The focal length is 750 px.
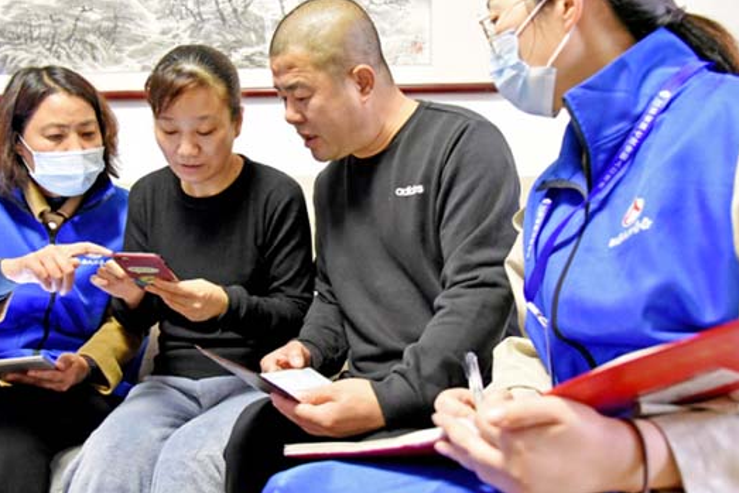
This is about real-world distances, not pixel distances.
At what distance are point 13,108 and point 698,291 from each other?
158 cm

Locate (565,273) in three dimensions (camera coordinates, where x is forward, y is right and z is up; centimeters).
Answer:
(94, 24, -3)

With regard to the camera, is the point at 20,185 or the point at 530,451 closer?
the point at 530,451

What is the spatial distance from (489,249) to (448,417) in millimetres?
534

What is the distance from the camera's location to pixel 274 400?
3.96 ft

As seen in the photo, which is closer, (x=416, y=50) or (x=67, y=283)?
(x=67, y=283)

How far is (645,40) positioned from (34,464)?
1.26 meters

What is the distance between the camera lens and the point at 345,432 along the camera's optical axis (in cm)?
118

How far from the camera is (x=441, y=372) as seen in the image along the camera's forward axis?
1.21 m

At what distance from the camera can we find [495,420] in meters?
0.70

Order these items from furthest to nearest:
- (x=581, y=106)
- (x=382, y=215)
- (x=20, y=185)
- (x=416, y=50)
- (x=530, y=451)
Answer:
(x=416, y=50), (x=20, y=185), (x=382, y=215), (x=581, y=106), (x=530, y=451)

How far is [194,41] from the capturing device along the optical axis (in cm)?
231

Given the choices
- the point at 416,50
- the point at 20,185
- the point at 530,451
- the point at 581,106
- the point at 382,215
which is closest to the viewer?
the point at 530,451

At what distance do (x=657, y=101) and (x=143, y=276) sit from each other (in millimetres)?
994

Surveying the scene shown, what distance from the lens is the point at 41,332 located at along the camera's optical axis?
168cm

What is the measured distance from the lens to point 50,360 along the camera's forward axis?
148cm

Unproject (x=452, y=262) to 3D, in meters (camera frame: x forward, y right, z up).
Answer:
(1.32, 0.14, -0.03)

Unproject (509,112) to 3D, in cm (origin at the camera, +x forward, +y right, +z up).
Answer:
(223, 41, 40)

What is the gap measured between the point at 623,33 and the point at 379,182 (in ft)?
1.95

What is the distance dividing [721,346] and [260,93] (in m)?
1.85

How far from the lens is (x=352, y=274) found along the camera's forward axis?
151 cm

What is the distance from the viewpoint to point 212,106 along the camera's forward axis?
1.67m

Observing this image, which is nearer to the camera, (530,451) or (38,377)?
(530,451)
